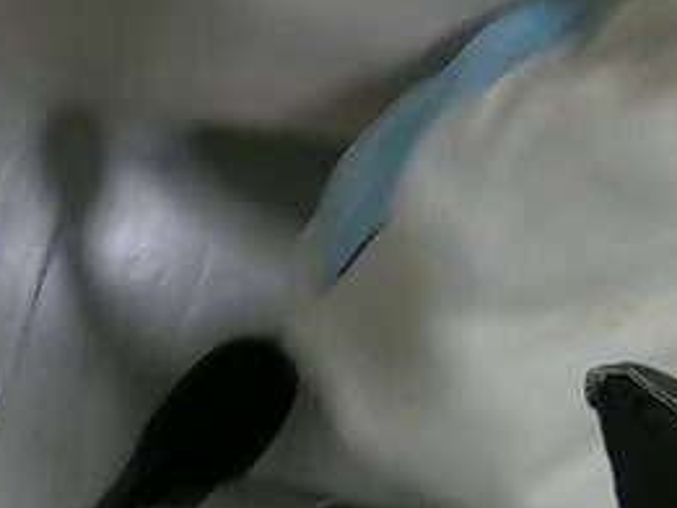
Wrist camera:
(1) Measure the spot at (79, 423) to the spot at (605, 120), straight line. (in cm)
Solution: 55.9
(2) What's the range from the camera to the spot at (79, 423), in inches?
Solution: 26.9
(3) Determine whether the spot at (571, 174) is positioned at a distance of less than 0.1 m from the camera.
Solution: no
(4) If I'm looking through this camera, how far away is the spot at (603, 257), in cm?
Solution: 19.1
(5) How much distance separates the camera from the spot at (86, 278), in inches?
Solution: 26.7
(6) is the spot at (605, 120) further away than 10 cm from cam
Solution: yes
